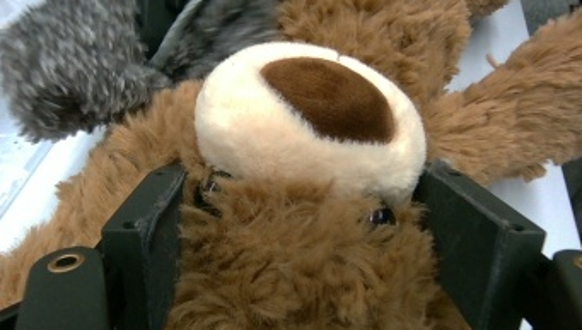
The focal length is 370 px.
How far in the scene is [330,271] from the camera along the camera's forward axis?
0.08 m

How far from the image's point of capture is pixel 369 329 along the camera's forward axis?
8.1 cm

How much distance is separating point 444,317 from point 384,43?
0.275 ft

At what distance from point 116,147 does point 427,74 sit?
0.350 feet

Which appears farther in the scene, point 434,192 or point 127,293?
point 434,192

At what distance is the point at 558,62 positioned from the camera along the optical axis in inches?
5.28

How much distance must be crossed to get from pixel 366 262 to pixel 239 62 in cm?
5.4

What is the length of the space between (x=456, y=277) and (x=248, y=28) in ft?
0.33

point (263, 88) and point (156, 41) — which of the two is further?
point (156, 41)

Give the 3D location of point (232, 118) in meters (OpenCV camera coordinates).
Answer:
(-0.013, -0.010, 0.082)

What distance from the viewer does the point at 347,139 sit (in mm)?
83

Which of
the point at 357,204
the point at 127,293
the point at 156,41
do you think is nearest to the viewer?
the point at 127,293

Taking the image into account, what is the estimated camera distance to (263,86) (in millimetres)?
83

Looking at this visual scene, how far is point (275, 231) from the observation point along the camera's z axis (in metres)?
0.08

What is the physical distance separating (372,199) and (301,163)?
0.061 feet

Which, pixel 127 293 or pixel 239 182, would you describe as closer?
pixel 127 293

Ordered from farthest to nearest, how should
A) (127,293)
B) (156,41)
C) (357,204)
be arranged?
(156,41)
(357,204)
(127,293)

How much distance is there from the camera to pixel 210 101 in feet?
0.28

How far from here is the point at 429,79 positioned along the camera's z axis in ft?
0.45

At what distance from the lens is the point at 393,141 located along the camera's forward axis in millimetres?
86

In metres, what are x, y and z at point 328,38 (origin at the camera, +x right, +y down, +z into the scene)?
(0.013, -0.045, 0.133)

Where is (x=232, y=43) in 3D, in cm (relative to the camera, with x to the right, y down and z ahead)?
(-2.1, -4.3, 13.0)

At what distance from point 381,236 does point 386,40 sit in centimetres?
7.1
